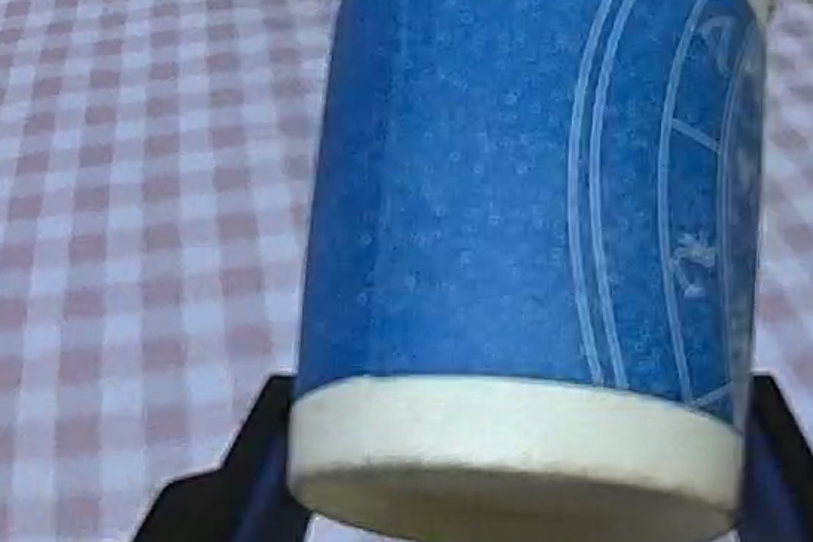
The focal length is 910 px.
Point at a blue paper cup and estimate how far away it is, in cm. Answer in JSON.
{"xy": [529, 282], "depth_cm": 8.8}
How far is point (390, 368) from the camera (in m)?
0.087
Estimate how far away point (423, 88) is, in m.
0.101
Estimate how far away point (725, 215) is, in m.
0.101
